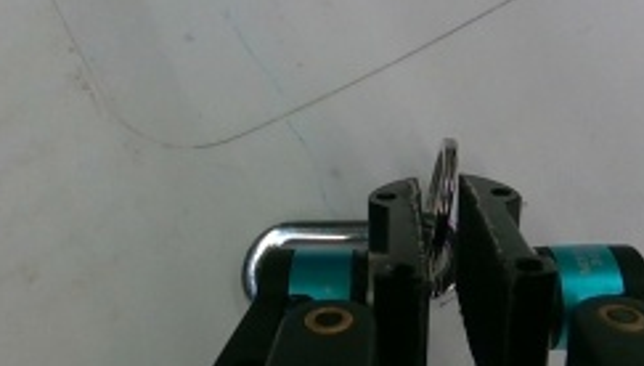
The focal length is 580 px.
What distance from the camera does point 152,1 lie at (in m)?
0.145

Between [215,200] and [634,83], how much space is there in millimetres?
98

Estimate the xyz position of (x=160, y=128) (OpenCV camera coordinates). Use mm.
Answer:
(-37, -12, 137)

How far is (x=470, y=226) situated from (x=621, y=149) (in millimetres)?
52

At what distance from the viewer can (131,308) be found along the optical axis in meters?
0.129

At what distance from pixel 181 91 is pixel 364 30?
45 millimetres

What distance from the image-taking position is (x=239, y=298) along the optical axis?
0.414ft

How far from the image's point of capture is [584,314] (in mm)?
65

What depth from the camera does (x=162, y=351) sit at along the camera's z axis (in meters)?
0.126

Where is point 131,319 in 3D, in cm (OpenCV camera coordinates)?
(-4.1, 3.0, 12.9)

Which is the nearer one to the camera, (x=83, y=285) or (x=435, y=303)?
(x=435, y=303)

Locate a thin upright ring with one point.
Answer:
(446, 165)

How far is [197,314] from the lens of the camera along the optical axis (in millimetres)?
127

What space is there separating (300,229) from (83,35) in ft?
0.236

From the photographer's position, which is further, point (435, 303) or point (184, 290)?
point (184, 290)

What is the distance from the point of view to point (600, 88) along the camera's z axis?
0.125 meters

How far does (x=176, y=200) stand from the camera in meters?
0.133

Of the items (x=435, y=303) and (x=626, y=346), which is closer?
(x=626, y=346)
